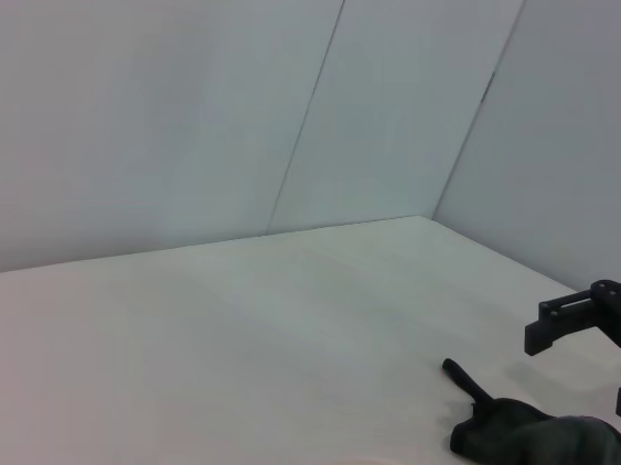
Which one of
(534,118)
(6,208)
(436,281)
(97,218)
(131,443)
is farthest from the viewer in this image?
(534,118)

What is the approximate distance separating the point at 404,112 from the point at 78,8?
43.9 cm

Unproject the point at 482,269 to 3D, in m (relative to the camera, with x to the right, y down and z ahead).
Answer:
(0.211, 0.046, 0.834)

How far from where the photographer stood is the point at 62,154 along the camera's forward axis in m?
0.473

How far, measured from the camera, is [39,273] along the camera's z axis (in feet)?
1.554

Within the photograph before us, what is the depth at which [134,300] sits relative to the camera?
48.2cm

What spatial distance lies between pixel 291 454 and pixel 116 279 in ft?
0.665

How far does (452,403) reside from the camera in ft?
1.637

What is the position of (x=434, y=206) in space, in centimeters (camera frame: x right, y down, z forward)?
(17.9, -3.8, 98.2)

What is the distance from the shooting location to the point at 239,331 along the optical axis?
49.3 centimetres

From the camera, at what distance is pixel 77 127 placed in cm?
47.1

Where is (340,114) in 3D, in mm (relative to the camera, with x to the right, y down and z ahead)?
(31, -122, 693)

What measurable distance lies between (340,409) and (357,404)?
1.8 centimetres

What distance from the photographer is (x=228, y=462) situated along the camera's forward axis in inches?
14.14

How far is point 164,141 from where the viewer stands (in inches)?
21.06

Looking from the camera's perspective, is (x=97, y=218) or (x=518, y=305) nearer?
(x=97, y=218)

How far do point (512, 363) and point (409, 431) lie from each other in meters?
0.194

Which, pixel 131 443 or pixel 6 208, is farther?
pixel 6 208

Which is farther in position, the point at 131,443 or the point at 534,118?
the point at 534,118

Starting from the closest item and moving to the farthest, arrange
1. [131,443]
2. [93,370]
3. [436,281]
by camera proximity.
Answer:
[131,443] < [93,370] < [436,281]

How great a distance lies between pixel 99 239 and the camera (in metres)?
0.534

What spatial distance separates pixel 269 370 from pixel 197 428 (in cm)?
8.8

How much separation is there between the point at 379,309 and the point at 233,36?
270mm
